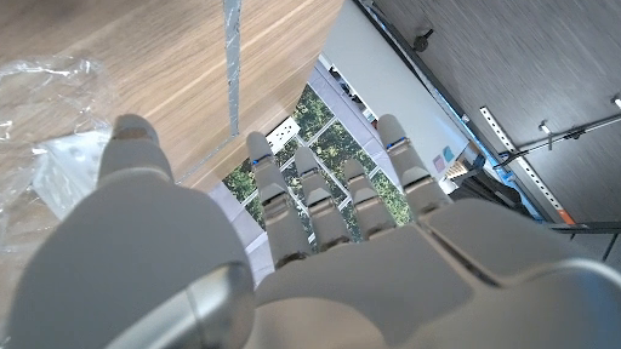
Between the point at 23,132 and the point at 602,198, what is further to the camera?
the point at 602,198

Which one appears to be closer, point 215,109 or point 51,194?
point 51,194

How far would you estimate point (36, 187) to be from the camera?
0.209 metres

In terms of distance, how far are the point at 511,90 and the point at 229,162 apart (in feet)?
5.135

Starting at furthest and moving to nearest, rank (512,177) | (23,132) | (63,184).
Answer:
(512,177), (63,184), (23,132)

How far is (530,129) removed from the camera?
1.552 meters

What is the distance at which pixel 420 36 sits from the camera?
164.7cm

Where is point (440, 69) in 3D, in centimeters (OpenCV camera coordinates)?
(79.9, -59.3, 170.1)

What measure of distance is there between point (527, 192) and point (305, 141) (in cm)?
174.6

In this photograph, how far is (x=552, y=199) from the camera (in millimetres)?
1722

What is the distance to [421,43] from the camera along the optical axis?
1662mm

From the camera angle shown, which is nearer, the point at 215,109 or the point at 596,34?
the point at 215,109

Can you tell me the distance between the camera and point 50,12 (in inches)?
5.11

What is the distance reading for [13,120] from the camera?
15.7 cm

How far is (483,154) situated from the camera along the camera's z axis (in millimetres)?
1855

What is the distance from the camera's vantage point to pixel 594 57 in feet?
3.881

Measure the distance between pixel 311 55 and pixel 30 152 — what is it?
0.416 metres

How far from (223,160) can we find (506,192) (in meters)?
2.017

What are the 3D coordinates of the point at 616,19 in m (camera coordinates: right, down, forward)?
(1.159, -0.539, 1.076)

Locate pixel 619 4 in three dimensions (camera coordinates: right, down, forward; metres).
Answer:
(1.138, -0.578, 1.049)

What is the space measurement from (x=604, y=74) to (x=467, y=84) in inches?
21.76

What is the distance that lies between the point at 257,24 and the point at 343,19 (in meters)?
1.738

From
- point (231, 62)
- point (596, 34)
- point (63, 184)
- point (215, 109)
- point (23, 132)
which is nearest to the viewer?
point (23, 132)
